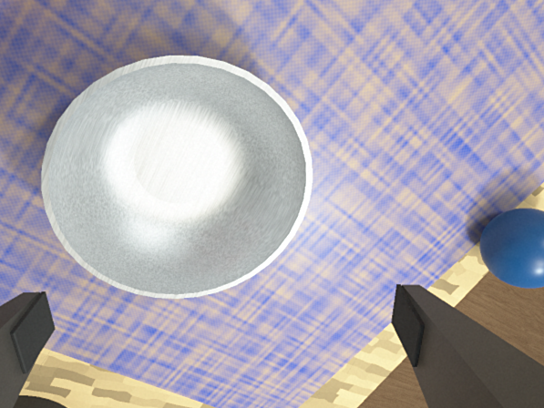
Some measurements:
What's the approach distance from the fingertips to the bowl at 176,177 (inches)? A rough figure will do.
5 in.

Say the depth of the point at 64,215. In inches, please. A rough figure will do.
8 in.

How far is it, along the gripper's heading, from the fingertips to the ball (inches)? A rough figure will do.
5 in.

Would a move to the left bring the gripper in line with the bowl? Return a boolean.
True

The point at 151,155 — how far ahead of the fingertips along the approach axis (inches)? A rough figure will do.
5 in.

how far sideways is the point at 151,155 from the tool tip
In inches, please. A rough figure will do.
2 in to the left.

